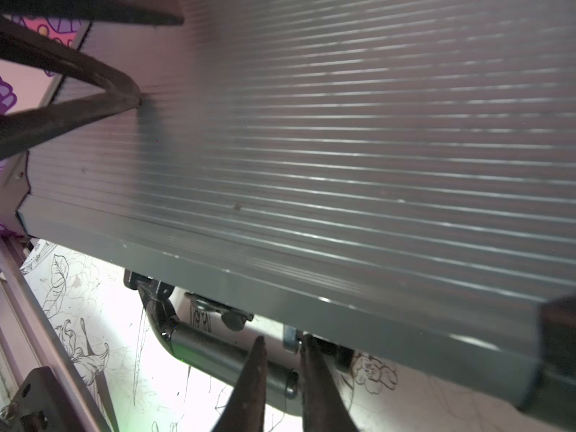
Question: Compute the depth of point (275, 14) in camera coordinates.
(A) 12cm (B) 7cm
Answer: A

Question: From where this photo was taken, how far away is point (412, 399)?
(A) 14cm (B) 7cm
Answer: A

Question: please estimate depth for point (468, 82)
(A) 25cm (B) 8cm (C) 14cm
Answer: B

Question: Is it point (6, 413) or point (528, 53) that's closer to the camera?
(A) point (528, 53) (B) point (6, 413)
Answer: A

Question: what is distance between point (468, 82) and point (528, 53)
Report lengths in centimeters.
Answer: 2cm.

